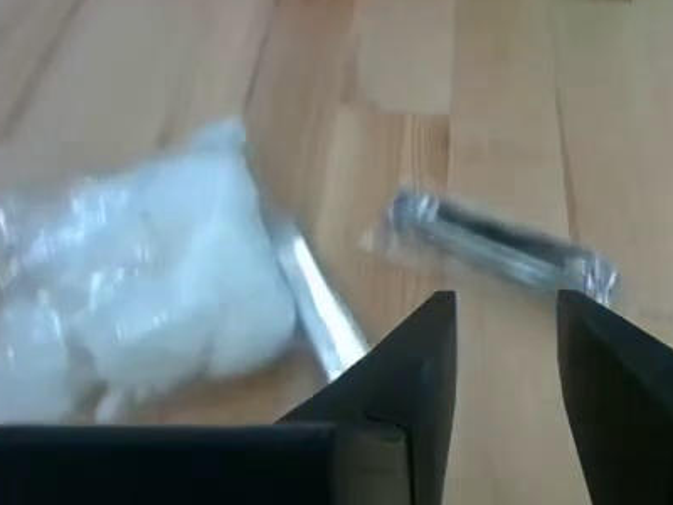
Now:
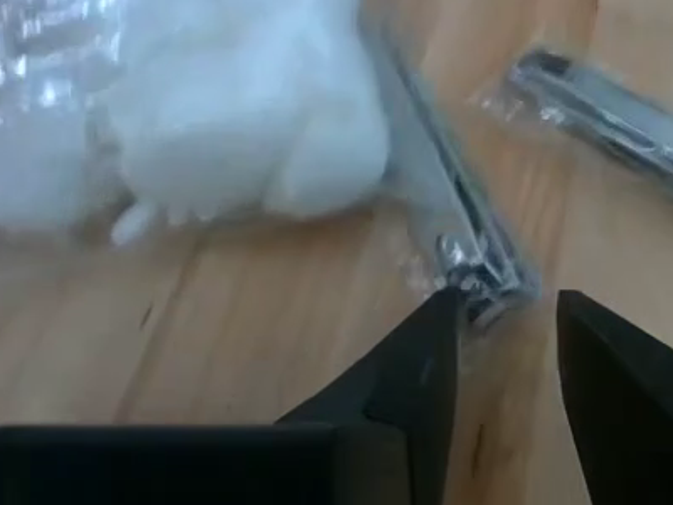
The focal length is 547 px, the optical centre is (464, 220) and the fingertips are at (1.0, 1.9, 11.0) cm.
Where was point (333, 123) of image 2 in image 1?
[248, 308]
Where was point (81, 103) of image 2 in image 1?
[63, 325]
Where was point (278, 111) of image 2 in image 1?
[205, 309]
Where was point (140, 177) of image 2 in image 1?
[111, 372]
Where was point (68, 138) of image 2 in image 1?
[56, 355]
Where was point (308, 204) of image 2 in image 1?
[239, 366]
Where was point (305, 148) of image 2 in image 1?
[229, 330]
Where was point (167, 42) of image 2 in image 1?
[119, 267]
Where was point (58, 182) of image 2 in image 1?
[50, 388]
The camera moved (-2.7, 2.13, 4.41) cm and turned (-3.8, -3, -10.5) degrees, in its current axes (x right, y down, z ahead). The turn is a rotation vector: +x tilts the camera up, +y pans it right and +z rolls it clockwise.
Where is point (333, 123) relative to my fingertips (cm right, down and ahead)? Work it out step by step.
Match in image 1: (248, 308)
Lens distortion: small
Without the rotation = (248, 308) rotated by (3.8, 3, 10.5) degrees = (273, 233)
Shift in y = 233 - 123 = 110 px
Pixels from centre = 233 - 220 = 13 px
Depth = (focal length * move down - pixels from centre * move ahead) / shift = (547 * 2.13 - 13 * 4.41) / 110 = (1165.11 - 57.33) / 110 = 1107.78 / 110 = 10.1 cm
Right of the camera = (x - centre x) * depth / focal length = (333 - 464) * 10.1 / 547 = -2.4 cm
Down from the camera = (y - centre y) * depth / focal length = (123 - 220) * 10.1 / 547 = -1.8 cm
From the fingertips = (right, down, depth) - fingertips = (-2.4, -1.8, 10.1) - (1.0, 1.9, 11.0) = (-3.4, -3.7, -0.9) cm
Would closing now pinch that exact spot? no
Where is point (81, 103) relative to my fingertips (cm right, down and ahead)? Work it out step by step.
Match in image 1: (63, 325)
Lens distortion: small
Without the rotation = (63, 325) rotated by (3.8, 3, 10.5) degrees = (99, 216)
Shift in y = 216 - 103 = 113 px
Pixels from centre = 216 - 220 = -4 px
Depth = (focal length * move down - pixels from centre * move ahead) / shift = (547 * 2.13 - (-4) * 4.41) / 113 = (1165.11 - (-17.64)) / 113 = 1182.75 / 113 = 10.5 cm
Right of the camera ~ -7.5 cm
Down from the camera ~ -2.3 cm
From the fingertips = (right, down, depth) - fingertips = (-7.5, -2.3, 10.5) - (1.0, 1.9, 11.0) = (-8.5, -4.2, -0.5) cm
Would closing now pinch that exact spot? no
